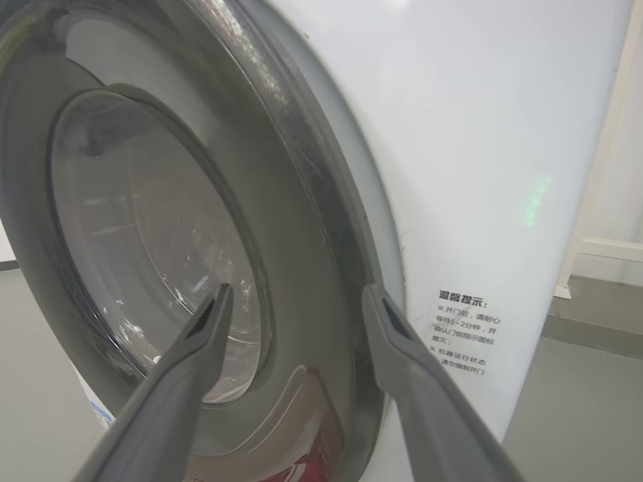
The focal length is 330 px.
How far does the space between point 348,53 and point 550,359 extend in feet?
2.93

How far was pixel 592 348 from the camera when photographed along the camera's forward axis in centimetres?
80.2

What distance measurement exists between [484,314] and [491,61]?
0.11m

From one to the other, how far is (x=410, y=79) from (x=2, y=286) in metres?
1.60

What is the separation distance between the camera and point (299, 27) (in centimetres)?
14.8

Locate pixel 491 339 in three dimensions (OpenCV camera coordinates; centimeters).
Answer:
(8.0, 4.6, 16.2)

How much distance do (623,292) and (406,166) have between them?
1075mm

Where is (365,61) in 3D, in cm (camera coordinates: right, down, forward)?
(1.9, -7.8, 14.4)

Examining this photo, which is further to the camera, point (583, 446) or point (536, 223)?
point (583, 446)

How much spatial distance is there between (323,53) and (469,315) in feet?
0.46

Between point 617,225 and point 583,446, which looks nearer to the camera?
point 583,446

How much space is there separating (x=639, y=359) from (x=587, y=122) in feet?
3.17

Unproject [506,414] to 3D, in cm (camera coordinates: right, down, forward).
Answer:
(9.2, 8.7, 17.1)

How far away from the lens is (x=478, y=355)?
0.17m

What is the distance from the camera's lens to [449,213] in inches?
5.93

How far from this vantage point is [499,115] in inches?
5.16

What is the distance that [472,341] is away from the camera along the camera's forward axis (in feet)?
0.54

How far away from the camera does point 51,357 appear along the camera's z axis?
2.529ft

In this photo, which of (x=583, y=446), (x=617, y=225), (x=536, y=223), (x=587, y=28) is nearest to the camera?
(x=587, y=28)

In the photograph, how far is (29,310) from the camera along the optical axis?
0.96 meters

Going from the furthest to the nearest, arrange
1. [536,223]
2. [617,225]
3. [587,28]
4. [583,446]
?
[617,225], [583,446], [536,223], [587,28]

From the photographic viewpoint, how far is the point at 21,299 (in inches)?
40.15

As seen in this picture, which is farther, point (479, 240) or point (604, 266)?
point (604, 266)
